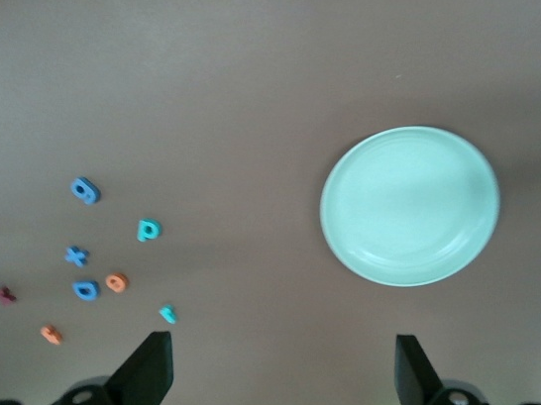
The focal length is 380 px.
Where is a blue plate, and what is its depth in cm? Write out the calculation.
Position in the image: (410, 199)
Endpoints: (321, 206), (498, 206)
Span in pixels = 498 - 321 = 177 px
Real span: about 19.8 cm
Distance = focal length * real span / span in pixels = 380 * 19.8 / 177 = 42.5 cm
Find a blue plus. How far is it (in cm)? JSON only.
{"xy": [77, 255], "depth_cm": 52.2}
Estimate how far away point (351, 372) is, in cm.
56.6
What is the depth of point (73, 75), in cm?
43.8
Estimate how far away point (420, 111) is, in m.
0.419
